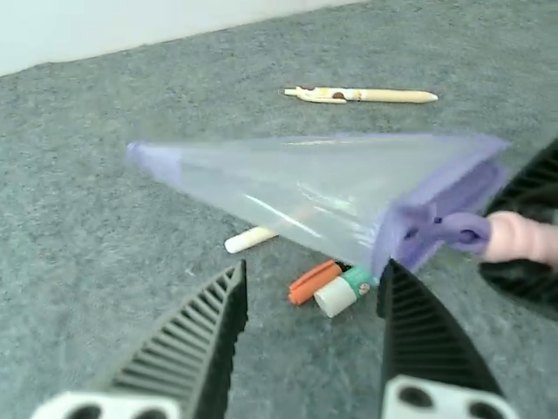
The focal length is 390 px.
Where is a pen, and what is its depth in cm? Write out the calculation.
Position in the image: (318, 95)
Opposite edges: (284, 94), (437, 99)
Span in pixels = sqrt((437 - 284)**2 + (99 - 94)**2) = 153 px
Actual span ~ 14.5 cm
Depth = focal length * actual span / span in pixels = 390 * 14.5 / 153 = 37.0 cm
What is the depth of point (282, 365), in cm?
25.3
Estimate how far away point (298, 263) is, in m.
0.290
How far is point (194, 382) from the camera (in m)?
0.079
